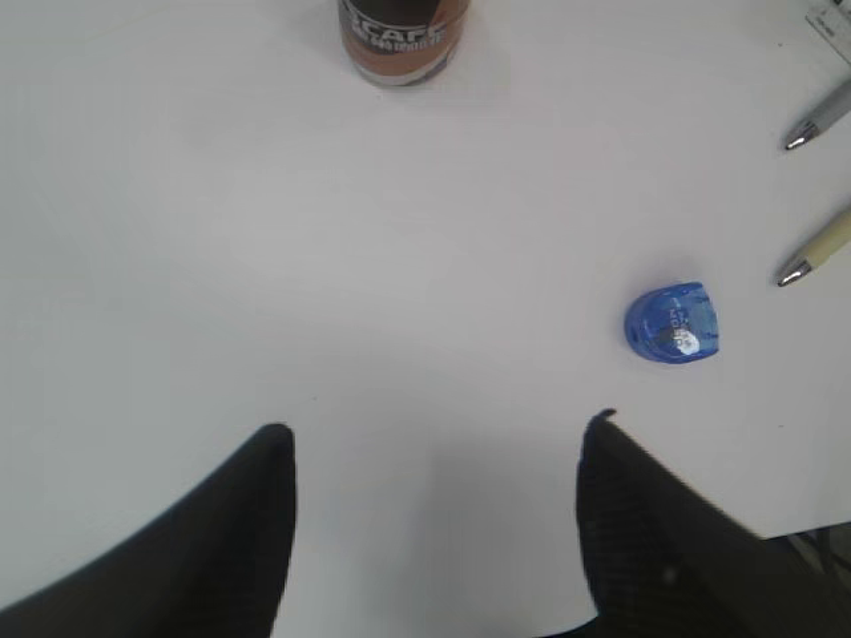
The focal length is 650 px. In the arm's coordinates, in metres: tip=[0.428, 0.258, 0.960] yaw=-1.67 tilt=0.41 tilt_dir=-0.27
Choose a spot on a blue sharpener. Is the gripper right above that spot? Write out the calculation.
Blue sharpener: pixel (673, 327)
Going straight down, the gripper lands at: (402, 378)
Gap right in the image ~ 0.125 m
Gap up in the image ~ 0.026 m
Image right, in the arm's axes = (cos(yaw), sin(yaw)) = (cos(-1.67), sin(-1.67)) = (-0.099, -0.995)
Image up, in the arm's axes = (-sin(yaw), cos(yaw)) = (0.995, -0.099)
Move = gap right * image right + gap up * image up = 0.125 * (-0.099, -0.995) + 0.026 * (0.995, -0.099) = (0.013, -0.127) m
Goal = tip + move = (0.428, 0.258) + (0.013, -0.127) = (0.441, 0.131) m
Distance to move = sqrt(0.013**2 + (-0.127)**2) = 0.128 m
Lined up (within 0.02 m)? 0.128 >= 0.02, so no
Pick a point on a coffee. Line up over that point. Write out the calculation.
Coffee: pixel (403, 32)
Going straight down, the gripper lands at: (402, 378)
Gap right in the image ~ -0.004 m
Gap up in the image ~ 0.140 m
Image right, in the arm's axes = (cos(yaw), sin(yaw)) = (cos(-1.67), sin(-1.67)) = (-0.099, -0.995)
Image up, in the arm's axes = (-sin(yaw), cos(yaw)) = (0.995, -0.099)
Move = gap right * image right + gap up * image up = -0.004 * (-0.099, -0.995) + 0.140 * (0.995, -0.099) = (0.140, -0.010) m
Goal = tip + move = (0.428, 0.258) + (0.140, -0.010) = (0.568, 0.248) m
Distance to move = sqrt(0.140**2 + (-0.010)**2) = 0.140 m
Lined up to begin with (within 0.02 m)? 0.140 >= 0.02, so no
